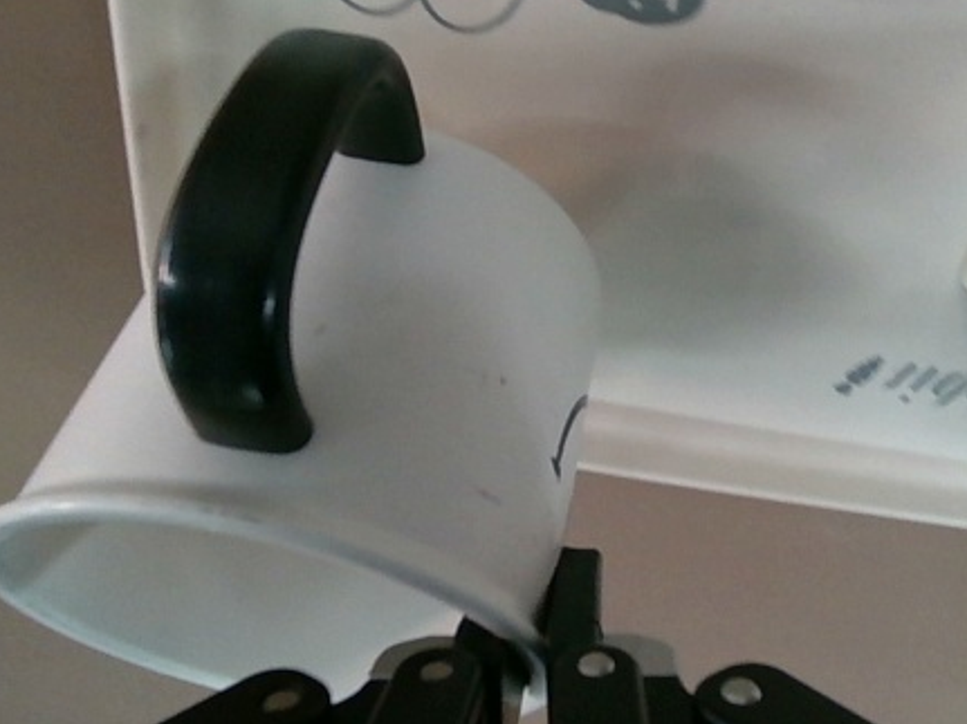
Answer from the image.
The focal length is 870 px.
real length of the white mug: 11.7 cm
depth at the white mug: 11.7 cm
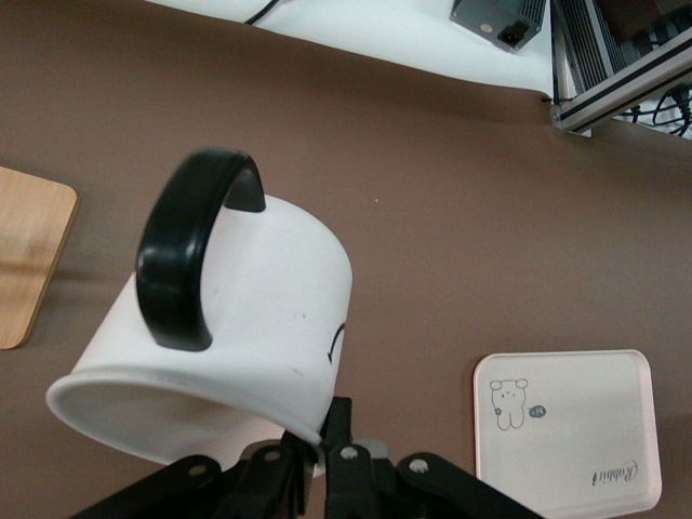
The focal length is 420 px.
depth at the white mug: 12.2 cm
